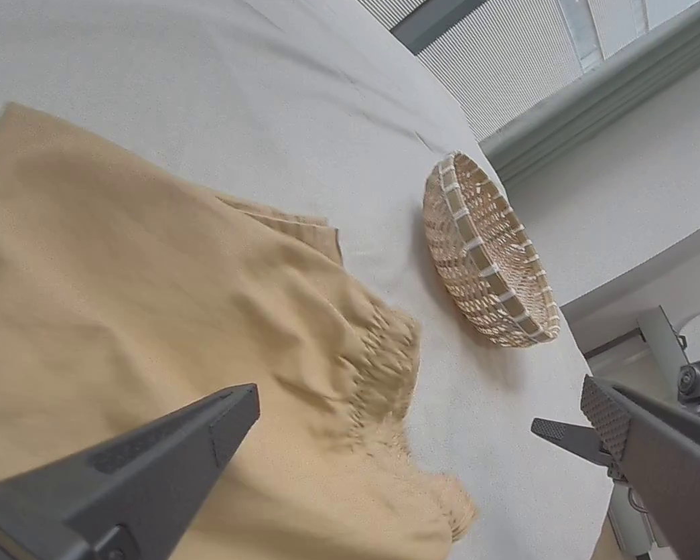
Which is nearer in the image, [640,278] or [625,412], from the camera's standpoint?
[625,412]

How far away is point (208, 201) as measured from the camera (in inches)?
6.70

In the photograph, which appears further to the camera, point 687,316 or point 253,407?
point 687,316

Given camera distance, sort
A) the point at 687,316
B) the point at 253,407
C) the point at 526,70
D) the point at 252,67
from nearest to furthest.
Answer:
1. the point at 253,407
2. the point at 252,67
3. the point at 526,70
4. the point at 687,316

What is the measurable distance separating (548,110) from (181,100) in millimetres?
1641

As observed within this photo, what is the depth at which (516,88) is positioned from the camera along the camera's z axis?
1286mm

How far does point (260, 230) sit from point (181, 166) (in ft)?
0.263

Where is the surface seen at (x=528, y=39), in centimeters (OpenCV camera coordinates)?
(71.1, -97.1, 106.5)

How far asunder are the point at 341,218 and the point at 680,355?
84.37 inches

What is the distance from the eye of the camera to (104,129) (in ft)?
0.576

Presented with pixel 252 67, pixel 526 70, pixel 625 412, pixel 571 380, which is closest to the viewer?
pixel 625 412

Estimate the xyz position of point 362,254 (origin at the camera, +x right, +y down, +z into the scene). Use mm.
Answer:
(10, -23, 312)

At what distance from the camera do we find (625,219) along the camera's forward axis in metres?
1.392

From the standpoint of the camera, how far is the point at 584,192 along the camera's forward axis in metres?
1.516

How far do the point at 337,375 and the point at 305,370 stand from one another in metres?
0.018

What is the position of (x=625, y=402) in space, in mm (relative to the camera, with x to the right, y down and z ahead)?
(65, 33, 67)

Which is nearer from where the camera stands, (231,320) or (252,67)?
(231,320)

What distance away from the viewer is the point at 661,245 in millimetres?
1287

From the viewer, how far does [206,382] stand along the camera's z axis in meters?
0.151

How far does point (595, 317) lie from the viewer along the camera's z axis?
1.884 m

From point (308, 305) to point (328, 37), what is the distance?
19.53 inches

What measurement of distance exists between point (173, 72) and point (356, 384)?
0.258m

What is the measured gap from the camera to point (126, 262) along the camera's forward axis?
0.447 feet
